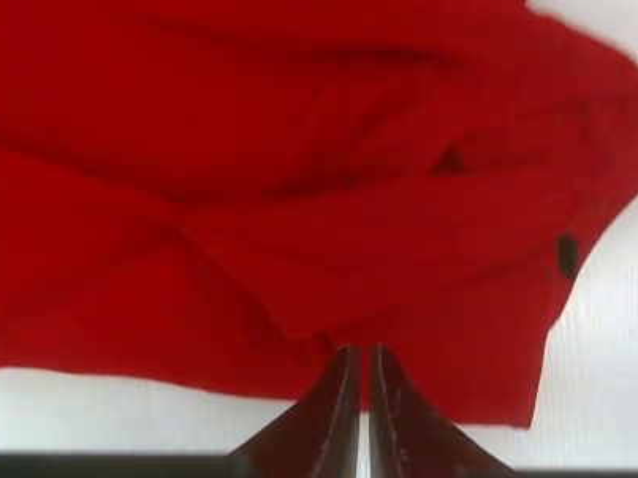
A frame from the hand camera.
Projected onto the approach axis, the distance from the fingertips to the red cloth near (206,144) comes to sixteen centimetres.
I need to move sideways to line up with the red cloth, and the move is seven centimetres left.
